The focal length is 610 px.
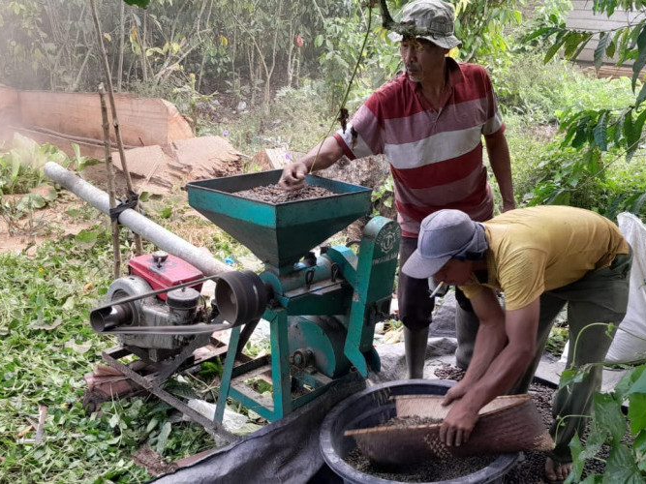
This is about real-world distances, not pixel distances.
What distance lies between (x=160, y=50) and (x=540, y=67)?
5509mm

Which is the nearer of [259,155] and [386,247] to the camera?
[386,247]

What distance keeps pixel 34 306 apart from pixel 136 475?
1.95 metres

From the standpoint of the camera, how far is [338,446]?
8.26 feet

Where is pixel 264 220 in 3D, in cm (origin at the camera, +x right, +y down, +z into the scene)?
(-23, -9, 239)

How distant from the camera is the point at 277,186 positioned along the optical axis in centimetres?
292

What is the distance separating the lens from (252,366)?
10.7 feet

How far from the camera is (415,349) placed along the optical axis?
3.28 m

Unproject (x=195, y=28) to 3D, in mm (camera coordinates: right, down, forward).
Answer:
(-1905, -3182, 9052)

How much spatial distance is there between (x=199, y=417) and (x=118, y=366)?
2.21 ft

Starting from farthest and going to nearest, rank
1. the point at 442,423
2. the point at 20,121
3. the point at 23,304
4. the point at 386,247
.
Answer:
the point at 20,121 → the point at 23,304 → the point at 386,247 → the point at 442,423

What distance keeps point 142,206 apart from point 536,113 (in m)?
5.34

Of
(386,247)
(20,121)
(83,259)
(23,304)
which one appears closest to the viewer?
(386,247)

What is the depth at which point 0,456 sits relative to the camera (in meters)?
2.95

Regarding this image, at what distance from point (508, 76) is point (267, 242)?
7.14 meters

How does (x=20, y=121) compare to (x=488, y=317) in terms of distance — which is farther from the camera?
(x=20, y=121)

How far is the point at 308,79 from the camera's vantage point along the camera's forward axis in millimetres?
9393

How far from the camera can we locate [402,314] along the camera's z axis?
3.17m

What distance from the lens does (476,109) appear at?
9.77 feet

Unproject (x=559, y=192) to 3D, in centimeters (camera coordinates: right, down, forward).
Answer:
(125, -26, 319)

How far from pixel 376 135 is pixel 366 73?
5637mm

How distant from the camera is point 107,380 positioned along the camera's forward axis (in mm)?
3343

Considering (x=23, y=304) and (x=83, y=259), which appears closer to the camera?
(x=23, y=304)
